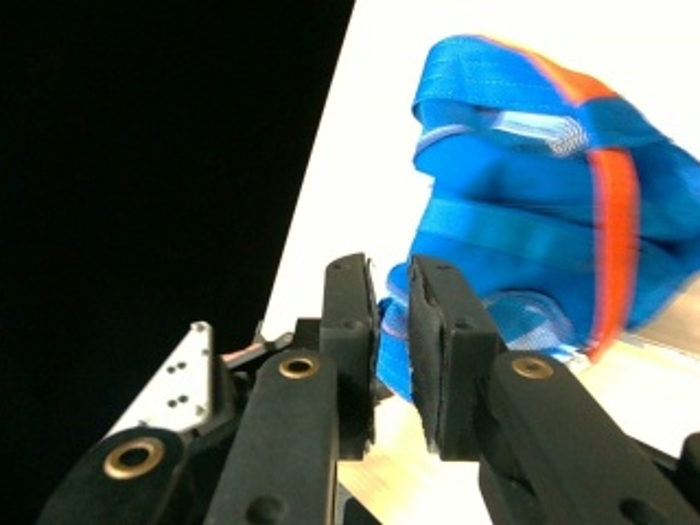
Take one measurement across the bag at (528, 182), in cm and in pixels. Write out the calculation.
Real size ≈ 13.8 cm
Edges: (420, 79), (659, 308)
Size in the image = √((659 − 420)² + (308 − 79)²) = 331 px
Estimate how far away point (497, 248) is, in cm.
18.1
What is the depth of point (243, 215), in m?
1.277
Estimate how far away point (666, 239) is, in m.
0.175
